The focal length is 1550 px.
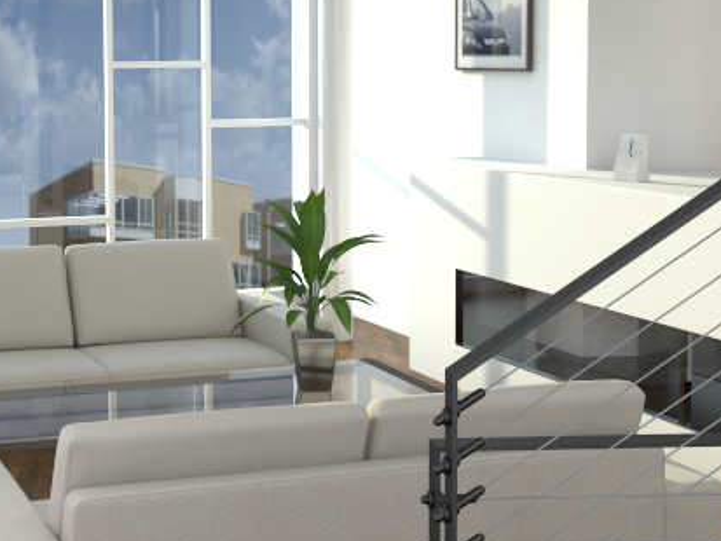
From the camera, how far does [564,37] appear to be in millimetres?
5679

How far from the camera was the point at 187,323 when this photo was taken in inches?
223

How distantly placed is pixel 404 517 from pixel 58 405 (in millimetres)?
1505

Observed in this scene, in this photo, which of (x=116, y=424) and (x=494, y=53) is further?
(x=494, y=53)

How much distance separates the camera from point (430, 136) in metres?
6.68

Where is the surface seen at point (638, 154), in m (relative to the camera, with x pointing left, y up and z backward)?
(-0.89, 0.38, -5.10)

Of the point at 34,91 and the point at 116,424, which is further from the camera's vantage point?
the point at 34,91

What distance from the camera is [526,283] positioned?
214 inches

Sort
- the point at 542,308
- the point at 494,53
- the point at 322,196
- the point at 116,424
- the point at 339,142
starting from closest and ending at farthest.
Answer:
1. the point at 542,308
2. the point at 116,424
3. the point at 322,196
4. the point at 494,53
5. the point at 339,142

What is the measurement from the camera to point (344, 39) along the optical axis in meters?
6.68

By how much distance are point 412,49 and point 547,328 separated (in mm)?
1875

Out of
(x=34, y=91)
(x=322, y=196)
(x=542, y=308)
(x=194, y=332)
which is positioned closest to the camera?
(x=542, y=308)

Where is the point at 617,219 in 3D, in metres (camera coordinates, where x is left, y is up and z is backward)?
(-0.79, 0.16, -4.91)

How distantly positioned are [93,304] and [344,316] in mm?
1493

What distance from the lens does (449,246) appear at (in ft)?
19.4

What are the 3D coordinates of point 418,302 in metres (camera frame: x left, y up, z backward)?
(-0.22, -0.12, -6.19)

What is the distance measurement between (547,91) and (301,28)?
2.23 meters

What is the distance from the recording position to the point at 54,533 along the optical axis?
301cm

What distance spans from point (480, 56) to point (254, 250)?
2.02 m

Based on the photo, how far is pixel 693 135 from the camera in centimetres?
565

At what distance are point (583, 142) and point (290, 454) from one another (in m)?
2.80

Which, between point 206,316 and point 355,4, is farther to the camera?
point 355,4

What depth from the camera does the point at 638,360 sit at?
490 cm
